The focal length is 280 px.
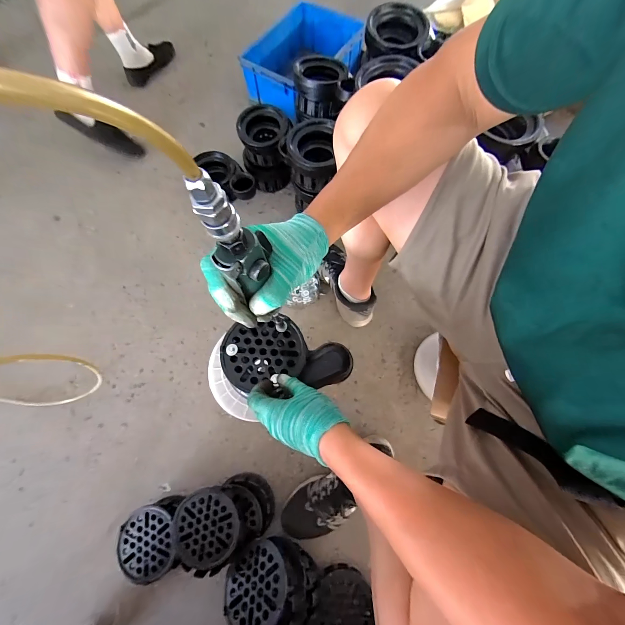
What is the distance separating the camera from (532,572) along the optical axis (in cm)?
19.1

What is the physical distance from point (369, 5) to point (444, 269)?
78.04 inches

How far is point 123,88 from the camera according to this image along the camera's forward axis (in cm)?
104.7

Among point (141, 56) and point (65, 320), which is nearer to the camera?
point (65, 320)

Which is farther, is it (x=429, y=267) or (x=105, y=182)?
(x=105, y=182)

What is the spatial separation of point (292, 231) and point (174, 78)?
1.269 metres

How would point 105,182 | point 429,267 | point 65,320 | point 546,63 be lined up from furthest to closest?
1. point 105,182
2. point 65,320
3. point 429,267
4. point 546,63

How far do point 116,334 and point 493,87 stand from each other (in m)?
0.919

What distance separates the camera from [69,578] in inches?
22.96

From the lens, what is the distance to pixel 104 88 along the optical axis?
1.009 meters

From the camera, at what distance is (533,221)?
0.889 ft

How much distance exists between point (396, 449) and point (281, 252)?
0.613m

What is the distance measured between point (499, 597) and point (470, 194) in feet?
1.316

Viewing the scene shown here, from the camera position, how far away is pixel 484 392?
1.304 ft

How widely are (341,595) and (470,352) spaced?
0.555 meters

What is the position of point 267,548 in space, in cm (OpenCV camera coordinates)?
(-8.8, 46.2, 54.5)

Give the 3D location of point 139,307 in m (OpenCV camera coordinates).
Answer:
(-0.493, -0.014, 0.794)

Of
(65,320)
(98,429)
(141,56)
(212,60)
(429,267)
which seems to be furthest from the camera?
(212,60)

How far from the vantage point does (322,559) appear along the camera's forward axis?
0.608 metres

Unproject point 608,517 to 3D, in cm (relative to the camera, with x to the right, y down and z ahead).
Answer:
(27.0, 18.7, 25.5)

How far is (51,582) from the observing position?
577 mm

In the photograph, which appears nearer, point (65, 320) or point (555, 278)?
point (555, 278)

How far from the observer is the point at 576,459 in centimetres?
25.2
